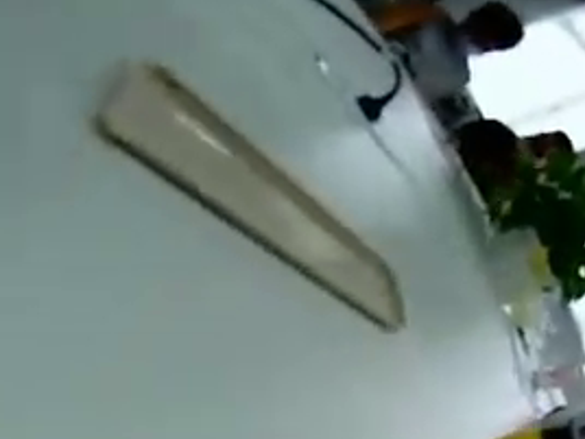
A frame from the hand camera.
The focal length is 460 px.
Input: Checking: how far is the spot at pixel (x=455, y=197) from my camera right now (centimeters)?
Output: ~97.4 cm
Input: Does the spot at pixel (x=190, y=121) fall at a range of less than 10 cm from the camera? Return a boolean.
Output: false
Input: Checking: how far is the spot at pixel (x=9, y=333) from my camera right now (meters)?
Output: ~0.108 m
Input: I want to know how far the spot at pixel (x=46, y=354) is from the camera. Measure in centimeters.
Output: ~11.5 cm
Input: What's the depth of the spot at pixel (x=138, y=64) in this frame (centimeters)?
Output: ~21.5 cm
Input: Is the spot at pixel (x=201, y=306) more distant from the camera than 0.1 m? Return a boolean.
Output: true
